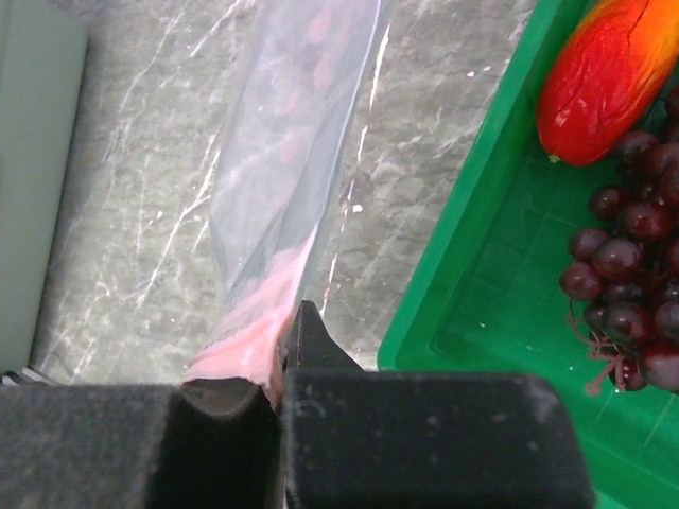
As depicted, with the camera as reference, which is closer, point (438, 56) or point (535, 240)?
point (535, 240)

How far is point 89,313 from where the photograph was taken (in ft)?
1.556

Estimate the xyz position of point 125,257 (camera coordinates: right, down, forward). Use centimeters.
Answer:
(-21.8, 0.3, 45.5)

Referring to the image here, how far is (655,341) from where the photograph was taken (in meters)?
0.218

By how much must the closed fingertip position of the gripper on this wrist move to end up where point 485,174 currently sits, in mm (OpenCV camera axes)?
(96, -63, 115)

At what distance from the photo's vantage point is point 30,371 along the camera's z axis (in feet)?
1.666

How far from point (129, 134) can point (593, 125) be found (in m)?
0.410

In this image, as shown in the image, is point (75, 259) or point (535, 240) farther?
point (75, 259)

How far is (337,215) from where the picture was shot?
0.361m

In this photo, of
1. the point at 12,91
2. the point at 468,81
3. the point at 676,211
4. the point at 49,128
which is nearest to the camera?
the point at 676,211

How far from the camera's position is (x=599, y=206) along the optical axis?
258 millimetres

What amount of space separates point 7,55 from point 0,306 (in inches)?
9.76

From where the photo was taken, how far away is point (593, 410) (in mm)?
283

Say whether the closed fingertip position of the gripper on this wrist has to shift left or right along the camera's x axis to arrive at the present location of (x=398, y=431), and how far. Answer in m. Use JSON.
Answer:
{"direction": "right", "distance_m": 0.018}

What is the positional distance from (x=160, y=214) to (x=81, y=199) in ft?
0.400

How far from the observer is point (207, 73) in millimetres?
418

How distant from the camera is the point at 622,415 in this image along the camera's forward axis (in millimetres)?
277

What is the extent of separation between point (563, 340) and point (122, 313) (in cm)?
39.4

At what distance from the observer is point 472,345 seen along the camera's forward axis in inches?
12.29

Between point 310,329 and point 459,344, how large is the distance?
8.88 inches

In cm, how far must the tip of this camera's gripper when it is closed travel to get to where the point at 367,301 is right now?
20.2

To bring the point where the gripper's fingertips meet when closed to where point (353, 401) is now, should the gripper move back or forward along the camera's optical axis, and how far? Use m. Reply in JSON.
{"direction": "back", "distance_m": 0.116}

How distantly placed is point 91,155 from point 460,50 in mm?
388

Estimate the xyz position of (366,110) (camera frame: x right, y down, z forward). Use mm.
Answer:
(20, -110, 354)

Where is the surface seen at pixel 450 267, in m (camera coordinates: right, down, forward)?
(0.067, 0.008, 0.284)

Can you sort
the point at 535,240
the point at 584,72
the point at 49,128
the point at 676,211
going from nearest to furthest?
the point at 676,211 < the point at 584,72 < the point at 535,240 < the point at 49,128

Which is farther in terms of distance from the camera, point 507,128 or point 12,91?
point 12,91
